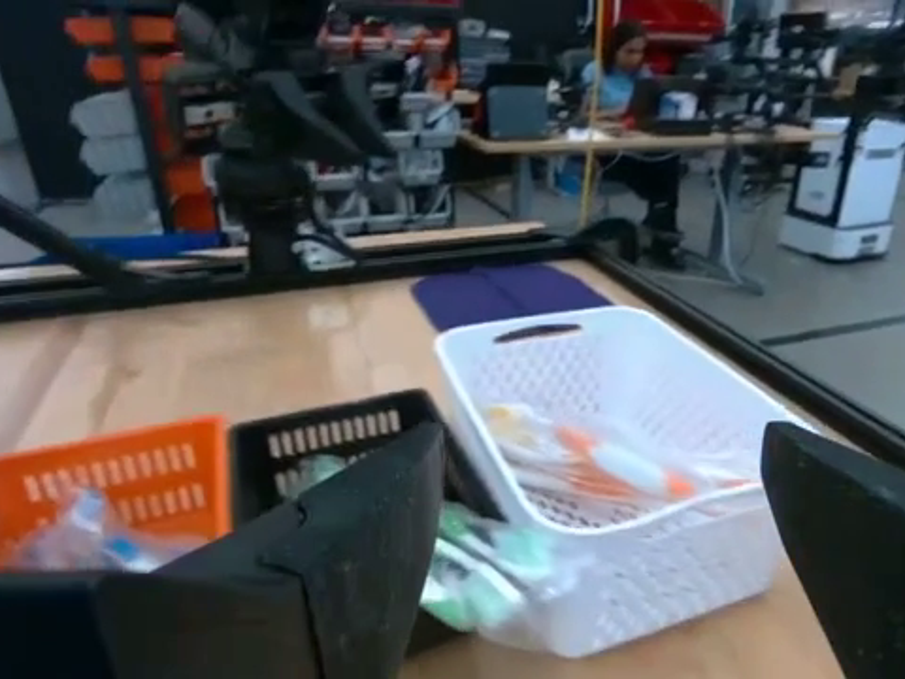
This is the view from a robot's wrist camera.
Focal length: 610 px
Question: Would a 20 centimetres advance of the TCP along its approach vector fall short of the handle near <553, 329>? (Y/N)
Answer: Y

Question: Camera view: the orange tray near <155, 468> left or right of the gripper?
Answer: Left

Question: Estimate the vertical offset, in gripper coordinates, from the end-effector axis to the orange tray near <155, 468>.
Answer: Down: 12.3 centimetres

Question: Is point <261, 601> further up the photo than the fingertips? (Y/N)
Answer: N

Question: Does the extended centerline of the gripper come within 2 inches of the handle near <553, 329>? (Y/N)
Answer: N

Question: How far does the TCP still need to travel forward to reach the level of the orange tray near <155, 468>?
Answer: 18.5 centimetres

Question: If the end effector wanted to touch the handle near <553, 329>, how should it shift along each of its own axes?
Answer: Left: 0.4 centimetres, down: 8.0 centimetres and forward: 29.0 centimetres

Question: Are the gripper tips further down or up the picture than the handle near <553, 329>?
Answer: Down

